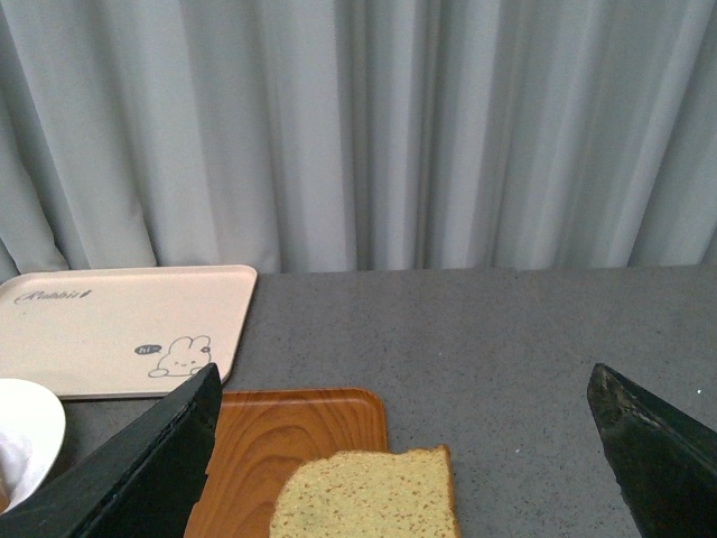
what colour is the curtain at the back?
The curtain is grey.
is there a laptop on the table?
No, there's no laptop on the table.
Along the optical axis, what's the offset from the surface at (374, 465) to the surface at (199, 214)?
27.8 cm
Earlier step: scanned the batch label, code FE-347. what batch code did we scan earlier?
FE-347
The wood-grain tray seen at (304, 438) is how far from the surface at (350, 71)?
45.1 cm
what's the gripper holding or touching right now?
Nothing, the jaws are open.
